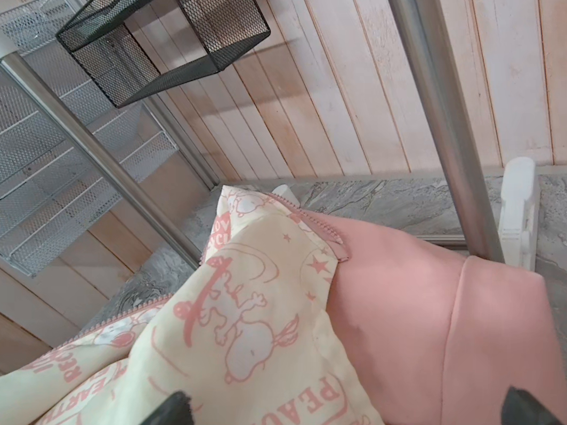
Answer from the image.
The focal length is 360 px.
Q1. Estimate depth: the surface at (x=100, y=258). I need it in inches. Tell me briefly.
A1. Roughly 33.0 inches.

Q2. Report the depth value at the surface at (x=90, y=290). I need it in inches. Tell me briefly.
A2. I'd say 32.6 inches.

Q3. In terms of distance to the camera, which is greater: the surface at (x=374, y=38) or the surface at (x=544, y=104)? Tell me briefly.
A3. I think the surface at (x=374, y=38).

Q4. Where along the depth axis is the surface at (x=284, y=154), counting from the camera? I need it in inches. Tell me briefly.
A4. I'd say 29.1 inches.

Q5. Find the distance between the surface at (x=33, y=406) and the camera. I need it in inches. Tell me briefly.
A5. It's roughly 8.8 inches from the lens.

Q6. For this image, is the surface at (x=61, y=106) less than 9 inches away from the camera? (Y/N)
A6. N

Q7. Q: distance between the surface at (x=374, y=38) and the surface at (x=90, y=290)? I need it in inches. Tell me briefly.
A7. Best guess: 28.6 inches.

